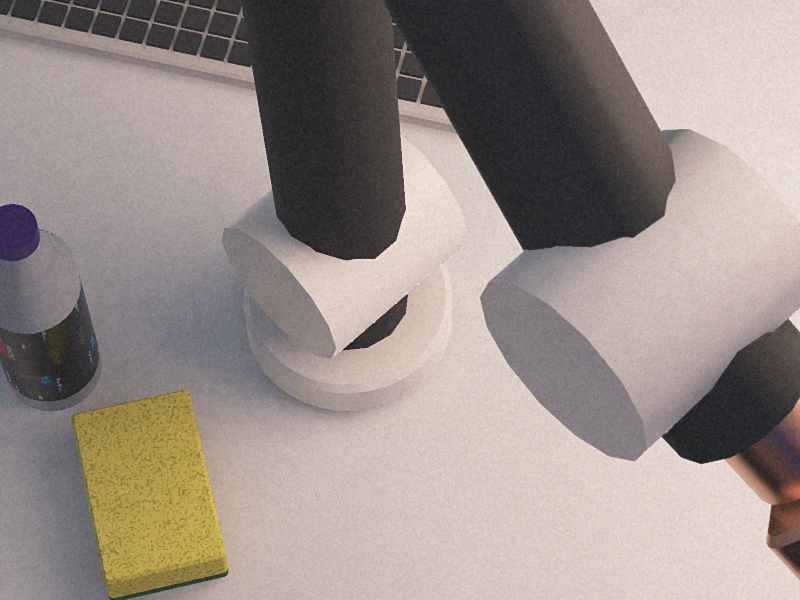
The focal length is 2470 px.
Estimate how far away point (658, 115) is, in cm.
164.7
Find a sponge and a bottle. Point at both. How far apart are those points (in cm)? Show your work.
Sponge: pixel (149, 495), depth ~ 148.9 cm
Bottle: pixel (43, 317), depth ~ 143.9 cm
Difference across the image ~ 12.2 cm
Depth difference = 148.9 - 143.9 = 5.0 cm
Total distance = sqrt(difference across the image**2 + depth difference**2) = sqrt(12.2**2 + 5.0**2) = 13.2 cm
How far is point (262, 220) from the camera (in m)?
1.437
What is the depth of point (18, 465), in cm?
153.6
